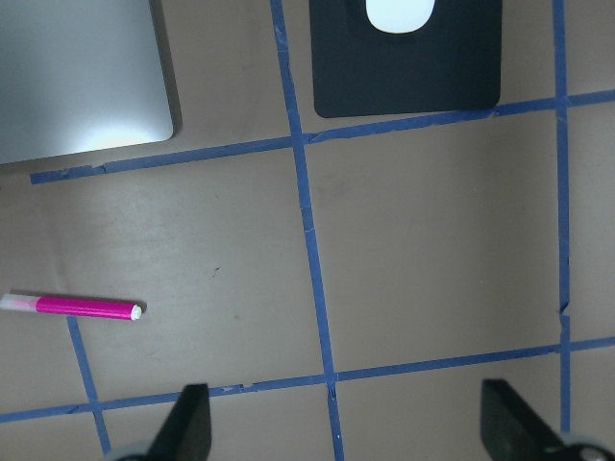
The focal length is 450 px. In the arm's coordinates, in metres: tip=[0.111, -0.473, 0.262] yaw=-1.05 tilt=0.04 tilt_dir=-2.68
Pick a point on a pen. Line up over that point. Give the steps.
Pen: pixel (72, 305)
Where the gripper would land: (324, 251)
Gap right in the image ≈ -0.244 m
Gap up in the image ≈ -0.047 m
Image right, in the arm's axes = (cos(yaw), sin(yaw)) = (cos(-1.05), sin(-1.05)) = (0.498, -0.867)
Image up, in the arm's axes = (-sin(yaw), cos(yaw)) = (0.867, 0.498)
Move = gap right * image right + gap up * image up = -0.244 * (0.498, -0.867) + (-0.047) * (0.867, 0.498) = (-0.162, 0.188) m
New position = tip + move = (0.111, -0.473) + (-0.162, 0.188) = (-0.051, -0.285) m
Length of the move = sqrt((-0.162)^2 + 0.188^2) = 0.248 m
Lined up already (within 0.02 m)? 0.248 >= 0.02, so no
